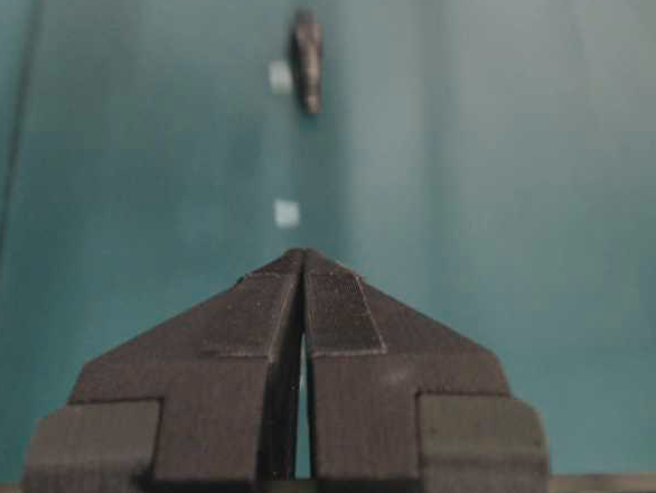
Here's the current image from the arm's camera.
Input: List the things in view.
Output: Dark gripper jaws, a slim dark brownish object, small pale patches, a teal surface
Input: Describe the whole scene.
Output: A pair of dark gripper jaws with tapered tips points into the view from the bottom, over a blurry teal surface. Beyond the tips are small pale squarish marks and, near the top, a slim dark brownish object.
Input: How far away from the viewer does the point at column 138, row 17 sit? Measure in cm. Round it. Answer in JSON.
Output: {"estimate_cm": 44}
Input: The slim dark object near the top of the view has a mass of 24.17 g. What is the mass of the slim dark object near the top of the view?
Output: The slim dark object has a mass of 24.17 g.
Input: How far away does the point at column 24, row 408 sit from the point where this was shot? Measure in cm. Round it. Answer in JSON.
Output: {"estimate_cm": 35}
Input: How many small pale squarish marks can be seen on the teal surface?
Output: There are two small pale marks on the teal surface.
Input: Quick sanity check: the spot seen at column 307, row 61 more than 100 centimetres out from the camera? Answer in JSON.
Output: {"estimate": false}
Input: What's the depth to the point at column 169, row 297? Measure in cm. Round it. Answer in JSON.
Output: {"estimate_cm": 37}
